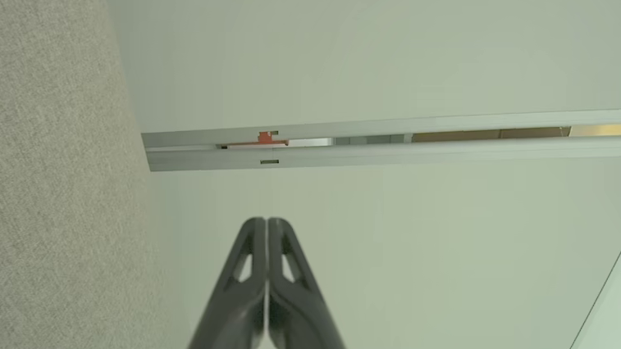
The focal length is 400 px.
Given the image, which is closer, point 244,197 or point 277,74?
point 277,74

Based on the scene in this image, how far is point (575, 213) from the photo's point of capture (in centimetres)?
84.9

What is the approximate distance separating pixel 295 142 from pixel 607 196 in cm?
60.9

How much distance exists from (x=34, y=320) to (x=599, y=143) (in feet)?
2.975

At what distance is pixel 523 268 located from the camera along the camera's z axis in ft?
2.965

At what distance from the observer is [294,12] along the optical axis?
0.657 meters

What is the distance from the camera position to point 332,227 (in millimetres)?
830

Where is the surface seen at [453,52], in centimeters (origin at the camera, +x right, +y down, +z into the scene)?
(22.9, -19.8, 70.4)

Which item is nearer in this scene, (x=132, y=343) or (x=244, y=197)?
(x=132, y=343)

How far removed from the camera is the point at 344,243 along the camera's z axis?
2.782 feet

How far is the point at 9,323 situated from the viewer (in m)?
0.178

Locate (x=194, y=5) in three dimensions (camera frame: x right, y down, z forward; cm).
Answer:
(-18.5, -27.0, 63.8)

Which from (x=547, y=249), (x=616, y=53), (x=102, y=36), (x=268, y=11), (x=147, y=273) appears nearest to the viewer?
(x=102, y=36)

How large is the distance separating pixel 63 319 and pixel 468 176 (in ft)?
2.401

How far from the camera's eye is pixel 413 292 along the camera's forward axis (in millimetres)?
917

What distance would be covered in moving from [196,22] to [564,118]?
65.7 cm

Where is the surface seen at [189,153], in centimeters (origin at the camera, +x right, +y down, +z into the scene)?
(-23.0, -4.1, 74.9)

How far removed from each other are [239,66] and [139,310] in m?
0.463

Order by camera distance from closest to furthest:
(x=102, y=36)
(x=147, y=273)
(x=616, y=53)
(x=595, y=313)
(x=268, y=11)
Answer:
(x=102, y=36) < (x=147, y=273) < (x=268, y=11) < (x=616, y=53) < (x=595, y=313)

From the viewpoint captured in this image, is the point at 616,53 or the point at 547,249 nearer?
the point at 616,53

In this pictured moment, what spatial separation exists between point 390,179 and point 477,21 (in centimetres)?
29.0

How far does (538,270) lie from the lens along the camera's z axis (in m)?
0.908

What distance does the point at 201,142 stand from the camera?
0.742m
